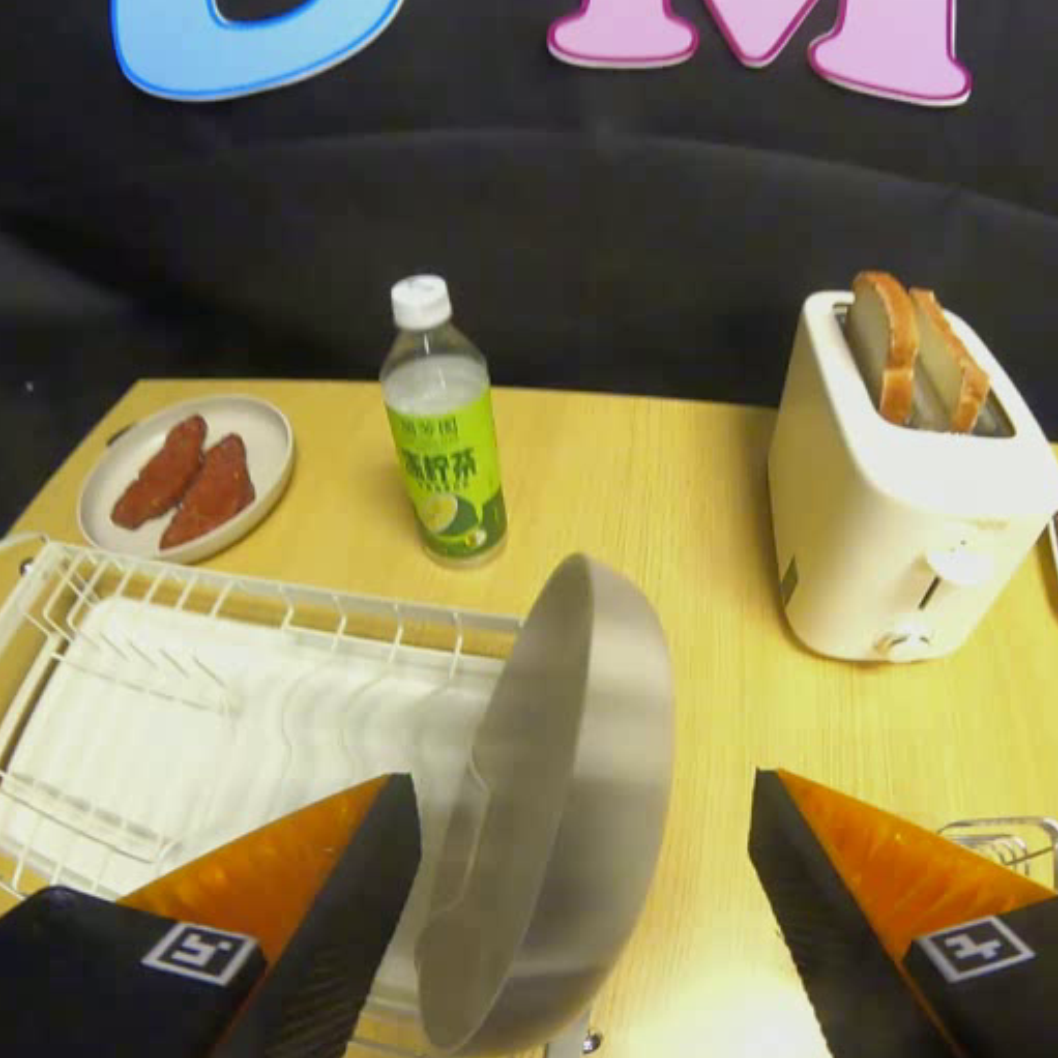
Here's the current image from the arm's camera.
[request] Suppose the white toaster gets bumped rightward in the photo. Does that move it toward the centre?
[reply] no
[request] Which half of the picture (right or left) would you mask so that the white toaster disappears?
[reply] right
